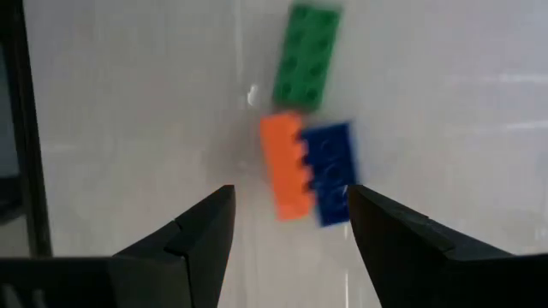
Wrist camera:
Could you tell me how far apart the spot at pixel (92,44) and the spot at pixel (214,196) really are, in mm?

169 millimeters.

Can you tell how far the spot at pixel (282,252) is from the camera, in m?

0.202 meters.

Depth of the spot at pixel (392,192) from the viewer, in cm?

19.7 centimeters.

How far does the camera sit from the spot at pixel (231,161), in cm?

19.6 centimeters.

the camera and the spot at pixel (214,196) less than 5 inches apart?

Yes.

